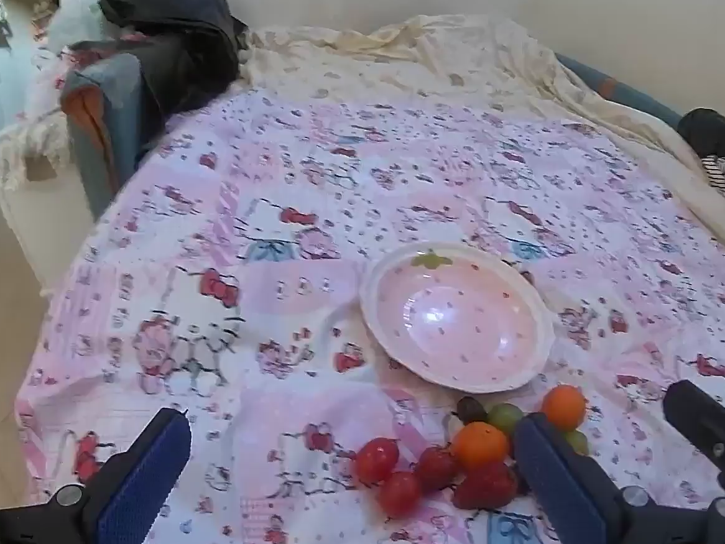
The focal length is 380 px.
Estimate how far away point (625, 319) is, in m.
0.372
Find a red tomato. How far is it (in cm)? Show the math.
Pixel: (378, 459)
Endpoints: (355, 461), (397, 461)
Span in the image = 397 − 355 = 42 px
True span ≈ 2.8 cm
Depth = focal length × true span / span in the image = 380 × 2.8 / 42 = 25.3 cm
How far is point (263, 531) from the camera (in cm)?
21.7
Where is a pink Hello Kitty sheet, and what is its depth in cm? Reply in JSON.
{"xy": [209, 296], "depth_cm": 33.5}
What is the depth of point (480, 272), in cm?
42.3
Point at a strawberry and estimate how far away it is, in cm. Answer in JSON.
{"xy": [489, 487], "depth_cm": 22.3}
